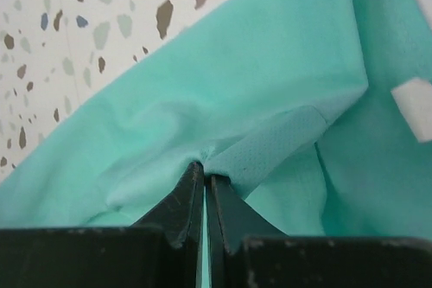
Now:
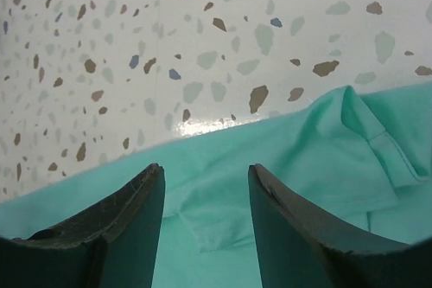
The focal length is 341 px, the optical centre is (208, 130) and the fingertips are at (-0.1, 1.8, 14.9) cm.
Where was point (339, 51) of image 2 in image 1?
out of view
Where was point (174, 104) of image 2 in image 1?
[88, 55]
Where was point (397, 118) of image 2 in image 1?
out of view
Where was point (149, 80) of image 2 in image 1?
[61, 36]
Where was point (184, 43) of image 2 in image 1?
out of view
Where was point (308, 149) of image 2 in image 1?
[223, 55]
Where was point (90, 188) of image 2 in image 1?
[28, 175]
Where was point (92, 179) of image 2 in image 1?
[29, 165]
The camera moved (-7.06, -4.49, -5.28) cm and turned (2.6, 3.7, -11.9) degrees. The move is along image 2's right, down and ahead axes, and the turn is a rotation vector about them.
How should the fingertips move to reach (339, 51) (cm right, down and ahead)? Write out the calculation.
Same point in image 1: out of view, so can't triangulate
Depth by eye ≈ 25.0 cm
Right of the camera = (x - centre x) × depth / focal length = (339 - 208) × 25.0 / 341 = 9.6 cm
Down from the camera = (y - centre y) × depth / focal length = (51 - 130) × 25.0 / 341 = -5.8 cm
From the fingertips = (right, down, depth) - fingertips = (9.6, -5.8, 25.0) - (-0.1, 1.8, 14.9) = (9.7, -7.6, 10.1) cm
If I closed now, would that point be between the fingertips? no
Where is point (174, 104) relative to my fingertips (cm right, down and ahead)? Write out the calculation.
Same point in image 1: (88, 55)
Lens distortion: small
Corrected for the turn = (88, 55) rotated by (-2.6, -3.7, 11.9) degrees = (81, 44)
Disparity in x = 81 - 174 = -93 px
Pixels from centre = 81 - 208 = -127 px
Depth = (focal length × move right - pixels from centre × move ahead) / disparity = (341 × (-7.06) - (-127) × (-5.28)) / (-93) = (-2407.46 - 670.56) / (-93) = -3078.02 / (-93) = 33.1 cm
Right of the camera = (x - centre x) × depth / focal length = (174 - 208) × 33.1 / 341 = -3.3 cm
Down from the camera = (y - centre y) × depth / focal length = (104 - 130) × 33.1 / 341 = -2.5 cm
From the fingertips = (right, down, depth) - fingertips = (-3.3, -2.5, 33.1) - (-0.1, 1.8, 14.9) = (-3.2, -4.3, 18.2) cm
If I closed now, would that point be between the fingertips? no
